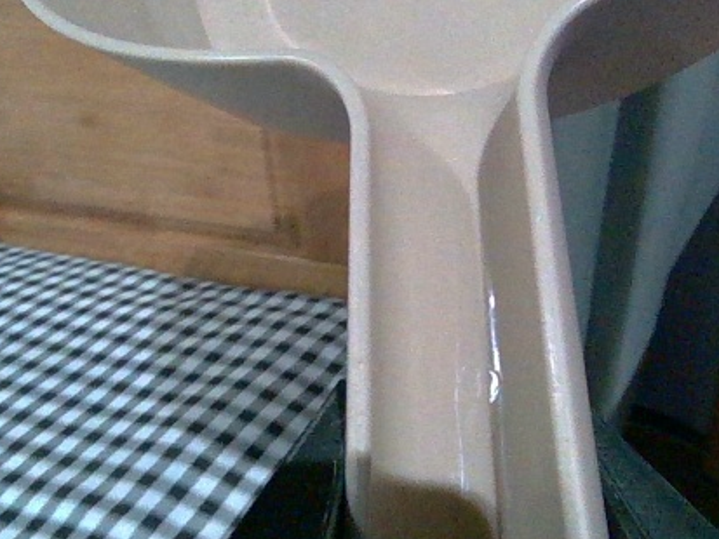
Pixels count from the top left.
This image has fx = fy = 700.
Q: Determine the distance from pixel column 530, row 522 to the beige dustpan near column 443, row 21. Use centimetres.
A: ~14.1 cm
Q: Find the real distance, not the image one, between pixel column 329, row 525 and the checked bed cover near column 46, row 404. Use centimetres.
A: approx 49.1 cm
Q: Which of the checked bed cover near column 46, row 404 or the beige dustpan near column 443, row 21 is the shorter distance from the camera?
A: The beige dustpan is nearer.
Q: Quick one: depth of pixel column 359, row 143? Use centimetres.
A: Its depth is about 10.0 cm.
Q: Could you estimate how far pixel column 498, row 47 is from the camera? Use centimetres.
A: Its depth is about 17.5 cm.
Q: How far from the camera would you say pixel column 25, row 84 is? Use centimetres.
A: 64.7 cm or so.
Q: Not the pixel distance, the real one: how far is pixel column 359, row 143 from pixel column 25, row 84? Use centimetres.
A: The distance is about 64.6 cm.
